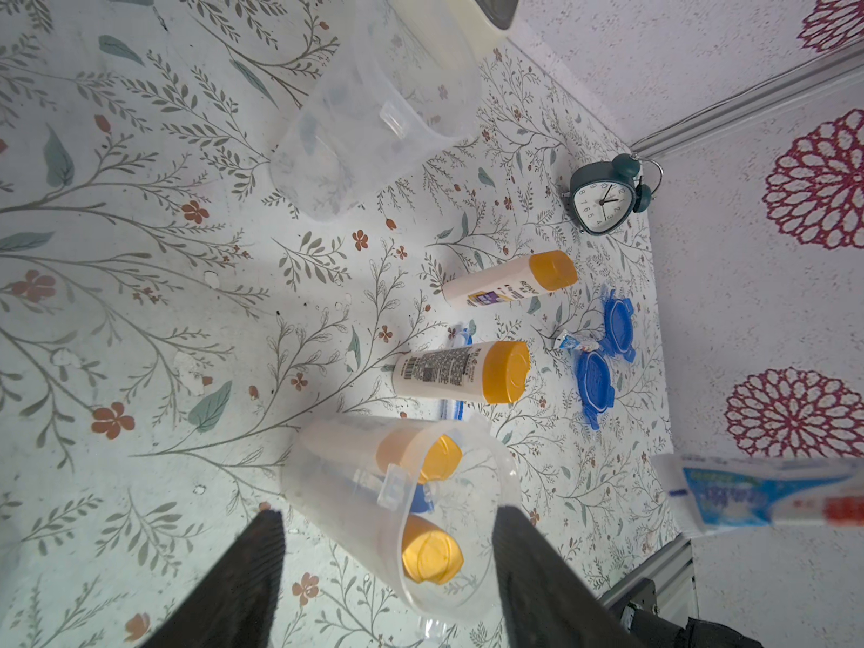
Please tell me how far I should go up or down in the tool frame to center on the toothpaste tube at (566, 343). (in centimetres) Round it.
15 cm down.

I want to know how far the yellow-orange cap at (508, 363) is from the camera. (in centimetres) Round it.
23 cm.

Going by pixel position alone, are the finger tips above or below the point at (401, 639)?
Above.

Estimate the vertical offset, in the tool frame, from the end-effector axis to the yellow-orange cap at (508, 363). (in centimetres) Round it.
4 cm down.

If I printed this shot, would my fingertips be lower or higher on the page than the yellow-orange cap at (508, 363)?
Lower.

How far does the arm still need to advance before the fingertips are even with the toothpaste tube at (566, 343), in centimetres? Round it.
35 cm.

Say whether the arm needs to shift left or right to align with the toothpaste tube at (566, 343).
Right.

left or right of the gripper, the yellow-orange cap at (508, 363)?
Right.

